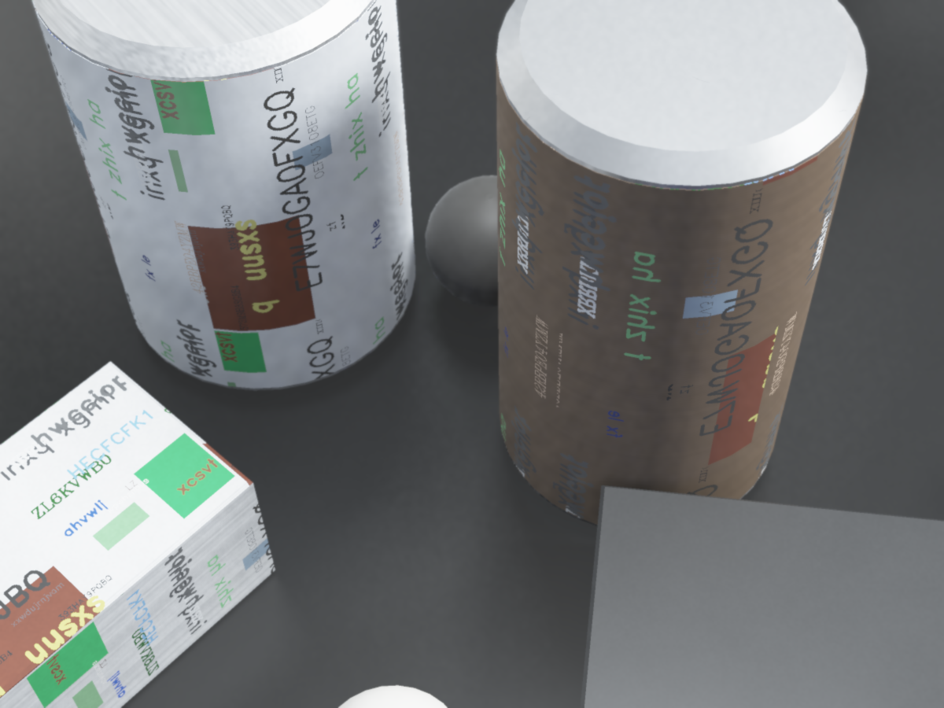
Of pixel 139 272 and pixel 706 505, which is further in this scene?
pixel 139 272

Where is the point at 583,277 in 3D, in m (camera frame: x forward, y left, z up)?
(0.276, -0.021, 0.014)

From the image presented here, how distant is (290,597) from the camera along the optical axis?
33.7cm

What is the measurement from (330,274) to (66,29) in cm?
8.2

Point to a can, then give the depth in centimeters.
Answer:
(661, 233), 26.0 centimeters

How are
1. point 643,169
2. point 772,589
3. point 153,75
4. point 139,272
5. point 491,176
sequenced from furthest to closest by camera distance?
point 491,176 > point 139,272 > point 772,589 > point 153,75 > point 643,169

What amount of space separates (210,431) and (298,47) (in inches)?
4.44

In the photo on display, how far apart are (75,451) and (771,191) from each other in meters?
0.15

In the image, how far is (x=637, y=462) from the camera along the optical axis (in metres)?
0.32

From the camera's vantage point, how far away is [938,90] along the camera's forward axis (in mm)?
431

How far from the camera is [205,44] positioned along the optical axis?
285 millimetres

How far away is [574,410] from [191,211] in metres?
0.09

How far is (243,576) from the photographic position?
33.0 cm

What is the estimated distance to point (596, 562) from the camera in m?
0.31

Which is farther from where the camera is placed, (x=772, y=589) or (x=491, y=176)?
(x=491, y=176)

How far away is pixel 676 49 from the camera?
26.4 centimetres

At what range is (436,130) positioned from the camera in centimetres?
42.6

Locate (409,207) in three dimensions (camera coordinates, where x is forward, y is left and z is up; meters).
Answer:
(0.365, 0.015, 0.036)
